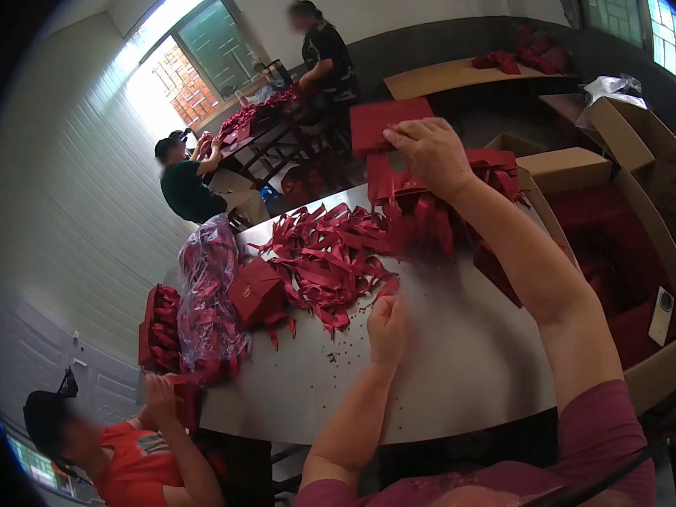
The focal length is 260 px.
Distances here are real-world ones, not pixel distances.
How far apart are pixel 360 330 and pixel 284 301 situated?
0.696ft

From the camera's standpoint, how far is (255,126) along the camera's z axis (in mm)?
1565

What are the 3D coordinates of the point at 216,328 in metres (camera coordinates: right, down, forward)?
(-0.316, 0.185, 0.597)

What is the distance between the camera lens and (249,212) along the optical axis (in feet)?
6.375

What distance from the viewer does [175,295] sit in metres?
0.793

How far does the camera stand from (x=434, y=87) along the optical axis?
4.754ft

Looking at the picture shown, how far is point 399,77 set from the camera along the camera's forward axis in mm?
1824

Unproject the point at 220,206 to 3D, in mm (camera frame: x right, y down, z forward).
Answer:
(-801, -321, 1625)

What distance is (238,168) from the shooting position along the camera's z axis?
2138 mm

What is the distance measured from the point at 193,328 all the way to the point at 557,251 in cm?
75.0

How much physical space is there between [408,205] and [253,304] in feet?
1.368

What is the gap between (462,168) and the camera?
0.307m

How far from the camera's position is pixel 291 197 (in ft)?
6.618

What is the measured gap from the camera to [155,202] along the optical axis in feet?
5.298

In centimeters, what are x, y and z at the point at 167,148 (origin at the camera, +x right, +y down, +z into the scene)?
(-122.7, -75.4, 144.5)

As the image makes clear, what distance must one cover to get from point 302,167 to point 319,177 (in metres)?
0.167
